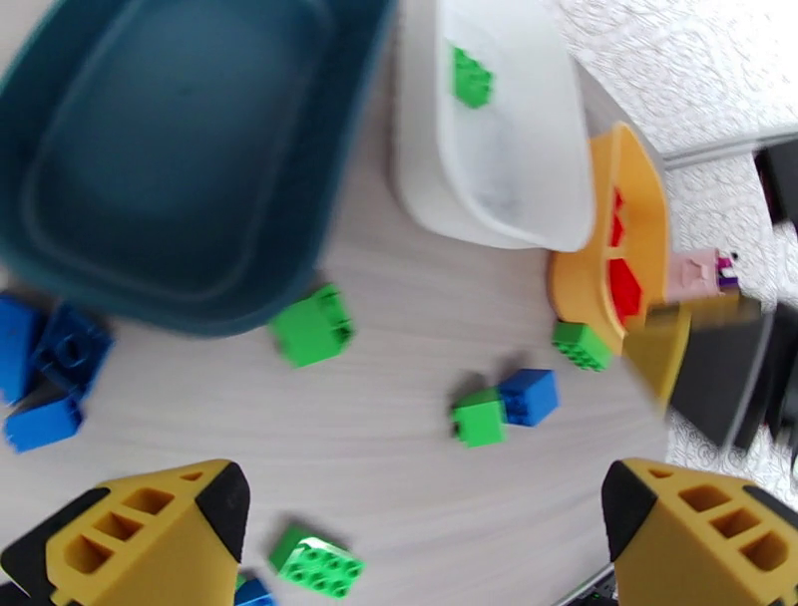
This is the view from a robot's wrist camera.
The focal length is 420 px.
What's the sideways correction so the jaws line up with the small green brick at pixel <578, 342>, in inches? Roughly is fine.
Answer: 6 in right
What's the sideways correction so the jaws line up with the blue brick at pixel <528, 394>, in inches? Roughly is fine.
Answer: 3 in right
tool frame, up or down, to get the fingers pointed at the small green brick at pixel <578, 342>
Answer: down
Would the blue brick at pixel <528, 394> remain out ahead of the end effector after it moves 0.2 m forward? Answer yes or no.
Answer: no
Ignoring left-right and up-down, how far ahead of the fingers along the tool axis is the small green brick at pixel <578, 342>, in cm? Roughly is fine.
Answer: about 23 cm
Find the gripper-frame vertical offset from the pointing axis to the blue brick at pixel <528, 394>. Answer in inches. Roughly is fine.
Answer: 5 in down
